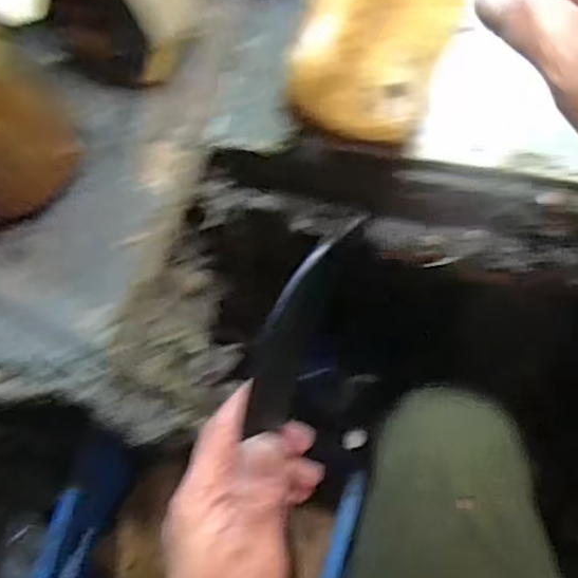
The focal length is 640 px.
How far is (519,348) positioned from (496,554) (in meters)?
0.542

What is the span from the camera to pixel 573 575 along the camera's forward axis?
86.8cm

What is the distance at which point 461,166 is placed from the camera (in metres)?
0.392

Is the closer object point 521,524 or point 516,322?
point 521,524

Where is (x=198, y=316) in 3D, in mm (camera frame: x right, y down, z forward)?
(-64, 26, 500)

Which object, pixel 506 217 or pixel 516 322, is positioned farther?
pixel 516 322

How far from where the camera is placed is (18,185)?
0.401 metres

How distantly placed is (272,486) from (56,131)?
0.786 feet

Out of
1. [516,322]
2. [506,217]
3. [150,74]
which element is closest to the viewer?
[506,217]

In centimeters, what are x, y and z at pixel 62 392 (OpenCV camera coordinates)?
(-12.6, 6.3, 38.4)

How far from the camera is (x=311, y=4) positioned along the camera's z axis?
1.242 feet

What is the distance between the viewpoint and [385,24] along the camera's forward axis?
391 millimetres

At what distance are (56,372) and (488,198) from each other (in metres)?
0.268

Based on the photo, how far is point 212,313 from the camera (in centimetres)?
51.8

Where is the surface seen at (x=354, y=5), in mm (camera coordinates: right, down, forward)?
(39, -141, 384)

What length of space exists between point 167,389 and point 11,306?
0.320ft

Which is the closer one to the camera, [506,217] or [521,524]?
[506,217]

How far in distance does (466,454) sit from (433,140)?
0.241 meters

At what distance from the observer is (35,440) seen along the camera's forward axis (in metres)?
1.129

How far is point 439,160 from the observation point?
394mm

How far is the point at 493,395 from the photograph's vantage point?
96.8 cm

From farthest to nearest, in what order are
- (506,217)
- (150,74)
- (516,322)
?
(516,322) → (150,74) → (506,217)

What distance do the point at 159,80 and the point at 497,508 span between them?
0.379m
